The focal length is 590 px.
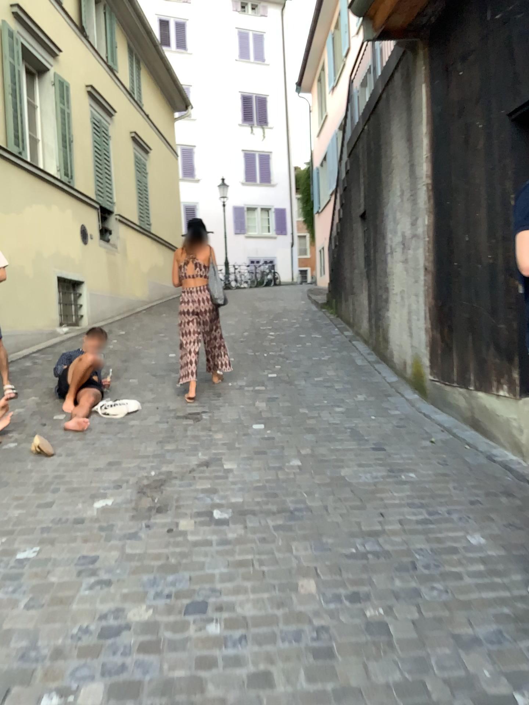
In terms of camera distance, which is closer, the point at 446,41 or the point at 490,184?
the point at 490,184

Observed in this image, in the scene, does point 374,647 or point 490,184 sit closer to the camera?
point 374,647

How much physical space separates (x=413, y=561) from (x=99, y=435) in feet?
8.44

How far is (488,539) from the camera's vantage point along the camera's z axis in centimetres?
275

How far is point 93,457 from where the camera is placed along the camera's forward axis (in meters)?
3.87

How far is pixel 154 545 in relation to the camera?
8.94 ft

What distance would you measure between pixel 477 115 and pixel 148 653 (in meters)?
3.70

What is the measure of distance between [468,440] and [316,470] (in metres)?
1.24

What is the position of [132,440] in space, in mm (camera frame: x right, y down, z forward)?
(-934, 683, 4215)

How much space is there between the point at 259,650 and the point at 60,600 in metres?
0.81

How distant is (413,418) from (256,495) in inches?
74.8

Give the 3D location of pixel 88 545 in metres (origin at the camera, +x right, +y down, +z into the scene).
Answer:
(-0.80, 0.92, 2.71)

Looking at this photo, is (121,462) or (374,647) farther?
(121,462)

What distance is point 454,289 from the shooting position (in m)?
4.43

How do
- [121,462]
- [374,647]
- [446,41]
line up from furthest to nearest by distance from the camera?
[446,41], [121,462], [374,647]

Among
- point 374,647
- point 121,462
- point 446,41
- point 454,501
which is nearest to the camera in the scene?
point 374,647

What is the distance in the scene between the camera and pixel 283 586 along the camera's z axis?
2377 mm

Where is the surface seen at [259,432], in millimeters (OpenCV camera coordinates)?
(-33, 652, 4402)

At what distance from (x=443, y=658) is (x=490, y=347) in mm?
2484

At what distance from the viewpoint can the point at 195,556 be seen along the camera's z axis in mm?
2625

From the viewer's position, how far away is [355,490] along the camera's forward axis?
334 centimetres

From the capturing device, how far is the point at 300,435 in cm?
434

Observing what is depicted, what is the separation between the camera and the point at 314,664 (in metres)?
1.93
